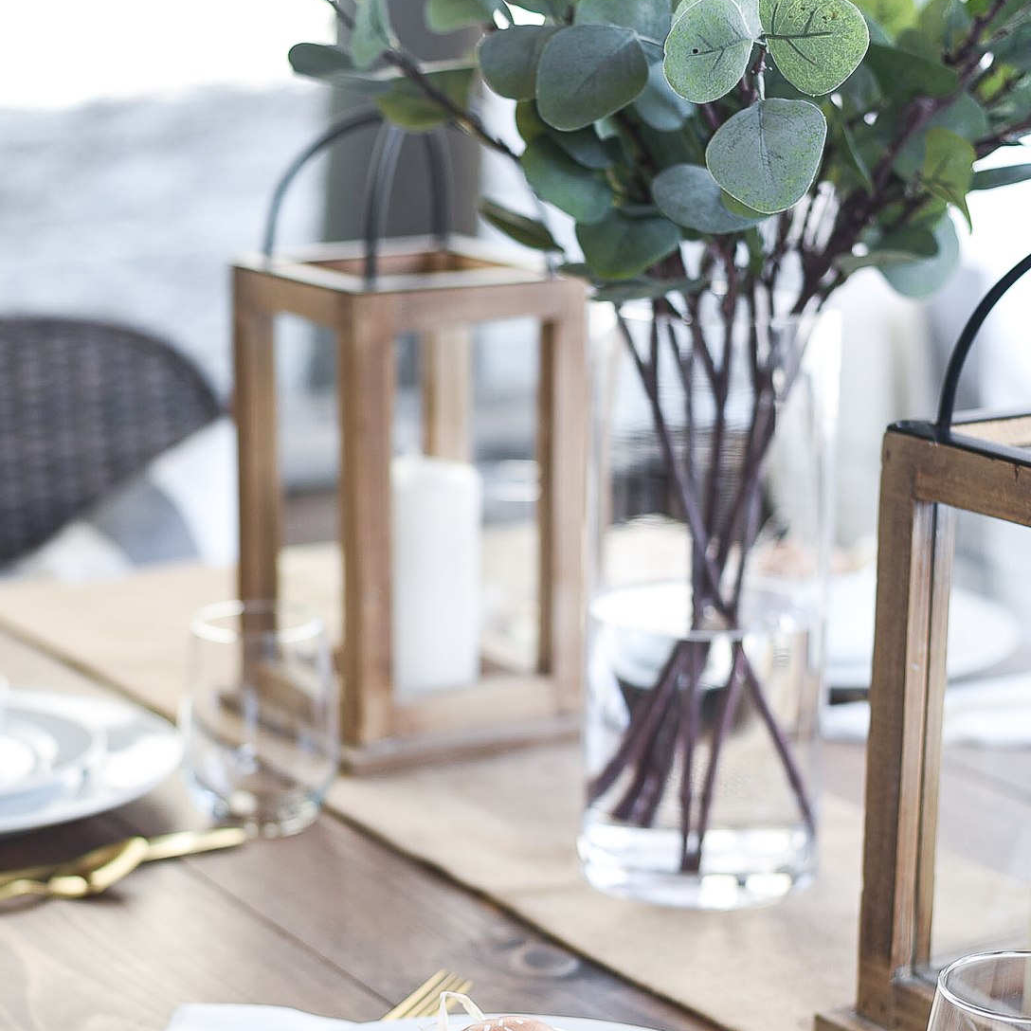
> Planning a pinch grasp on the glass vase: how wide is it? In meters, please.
0.1
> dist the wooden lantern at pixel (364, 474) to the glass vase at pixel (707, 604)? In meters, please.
0.3
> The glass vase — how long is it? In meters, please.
0.3
